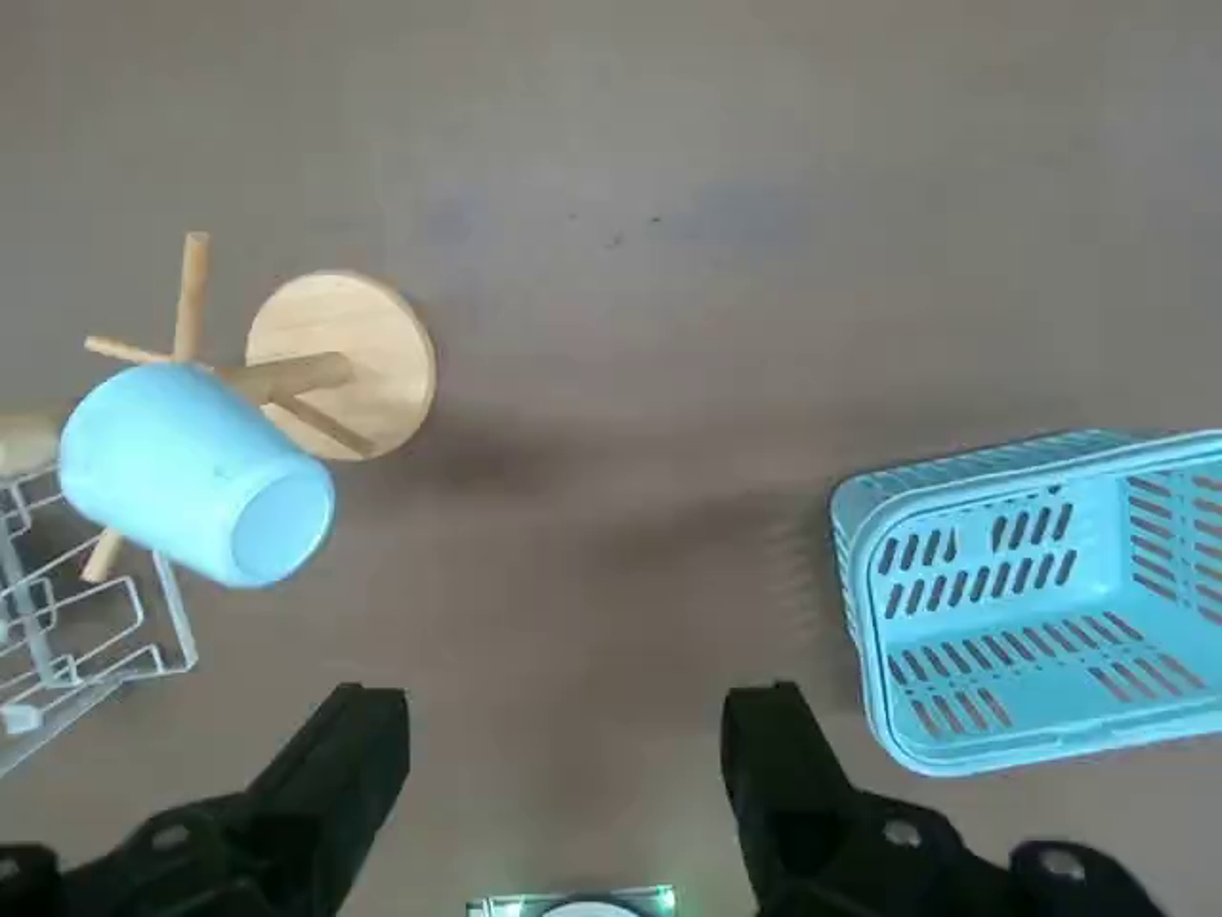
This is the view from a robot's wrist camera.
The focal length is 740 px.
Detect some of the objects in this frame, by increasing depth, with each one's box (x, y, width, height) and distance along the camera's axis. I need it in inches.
light blue cup: [59, 365, 275, 223]; 10.7 in
light blue plastic basket: [831, 430, 391, 346]; 24.6 in
white wire rack: [0, 468, 199, 310]; 25.6 in

